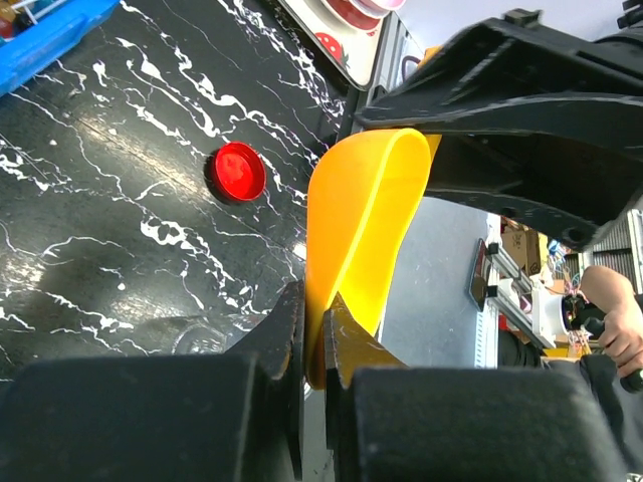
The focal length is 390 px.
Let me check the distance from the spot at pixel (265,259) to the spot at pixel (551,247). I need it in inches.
120.2
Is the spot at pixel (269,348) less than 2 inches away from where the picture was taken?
no
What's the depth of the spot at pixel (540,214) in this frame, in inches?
7.6
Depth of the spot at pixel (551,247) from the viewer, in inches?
115.2
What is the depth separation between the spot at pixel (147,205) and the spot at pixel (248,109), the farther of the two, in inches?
4.2
